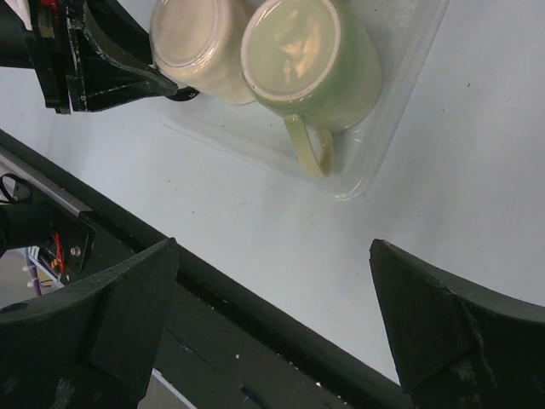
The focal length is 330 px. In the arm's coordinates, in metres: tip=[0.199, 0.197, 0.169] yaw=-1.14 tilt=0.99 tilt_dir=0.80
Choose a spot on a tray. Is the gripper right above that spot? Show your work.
Tray: at (402, 27)
Going straight down, the gripper lands at: (363, 226)
Gap right in the picture ≈ 0.035 m
Gap up in the picture ≈ 0.158 m
Picture right, in the arm's axes = (cos(yaw), sin(yaw)) = (cos(-1.14), sin(-1.14)) = (0.418, -0.909)
Picture up, in the arm's axes = (-sin(yaw), cos(yaw)) = (0.909, 0.418)
Move = gap right * picture right + gap up * picture up = 0.035 * (0.418, -0.909) + 0.158 * (0.909, 0.418) = (0.158, 0.034) m
New position = tip + move = (0.199, 0.197) + (0.158, 0.034) = (0.357, 0.231) m
Length of the move = sqrt(0.158^2 + 0.034^2) = 0.162 m
Lined up (within 0.02 m)? 0.162 >= 0.02, so no
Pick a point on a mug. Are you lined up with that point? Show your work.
Mug: at (311, 64)
Going straight down, the gripper lands at: (363, 226)
Gap right in the picture ≈ -0.007 m
Gap up in the picture ≈ 0.105 m
Picture right, in the arm's axes = (cos(yaw), sin(yaw)) = (cos(-1.14), sin(-1.14)) = (0.418, -0.909)
Picture up, in the arm's axes = (-sin(yaw), cos(yaw)) = (0.909, 0.418)
Move = gap right * picture right + gap up * picture up = -0.007 * (0.418, -0.909) + 0.105 * (0.909, 0.418) = (0.093, 0.050) m
New position = tip + move = (0.199, 0.197) + (0.093, 0.050) = (0.292, 0.247) m
Length of the move = sqrt(0.093^2 + 0.050^2) = 0.106 m
Lined up (within 0.02 m)? 0.106 >= 0.02, so no
